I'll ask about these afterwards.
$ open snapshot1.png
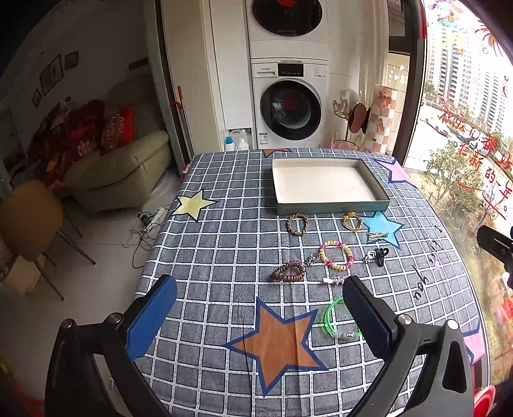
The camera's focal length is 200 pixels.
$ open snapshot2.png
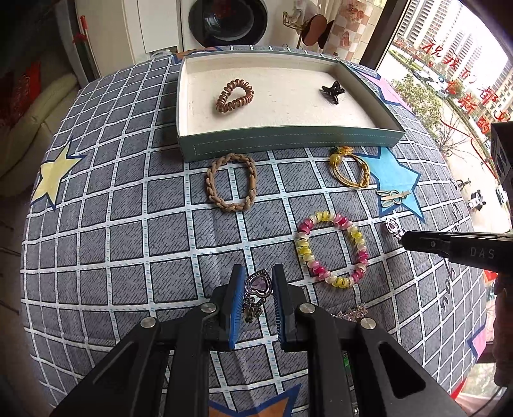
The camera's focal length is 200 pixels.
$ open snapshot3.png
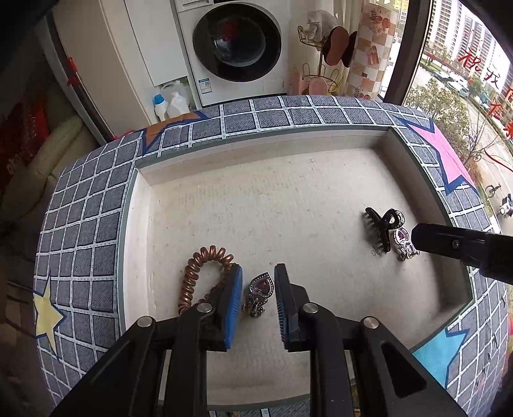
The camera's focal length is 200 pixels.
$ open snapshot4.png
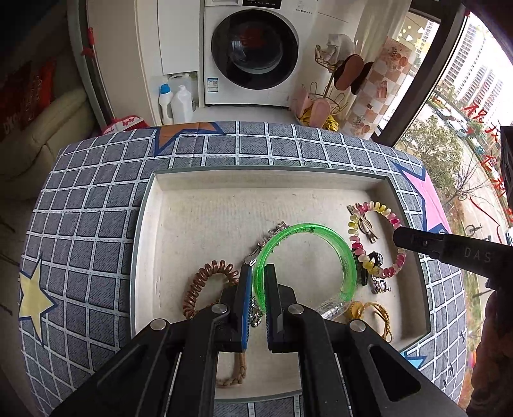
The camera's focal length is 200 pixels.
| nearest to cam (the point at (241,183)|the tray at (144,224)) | The tray at (144,224) |
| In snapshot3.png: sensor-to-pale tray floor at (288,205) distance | 171 millimetres |
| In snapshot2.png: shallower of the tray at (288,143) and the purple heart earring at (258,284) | The purple heart earring |
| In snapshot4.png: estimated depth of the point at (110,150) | 228 millimetres |
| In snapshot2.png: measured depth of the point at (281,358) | 127 millimetres |
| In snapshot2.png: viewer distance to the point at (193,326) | 65 millimetres |
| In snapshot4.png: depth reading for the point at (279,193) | 223 millimetres |
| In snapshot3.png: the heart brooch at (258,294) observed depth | 135 millimetres |
